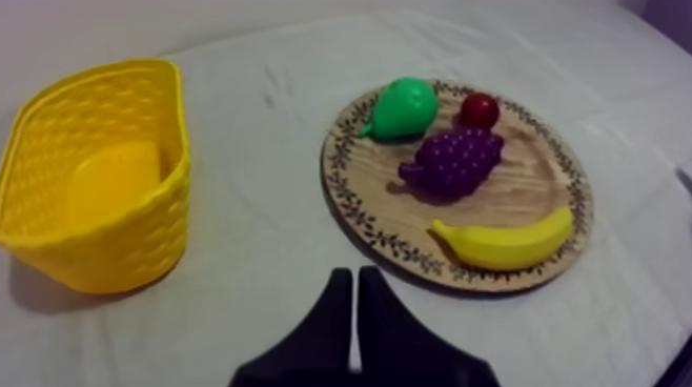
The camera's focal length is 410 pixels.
### How far is the grapes at <455, 161> from where the picture was taken?
0.399 meters

### What's the distance from my viewpoint to pixel <532, 36>?
0.721 meters

### Ranking pixel <663, 51> and the basket at <118, 249> by distance from the camera, which comes out farther?
Pixel <663, 51>

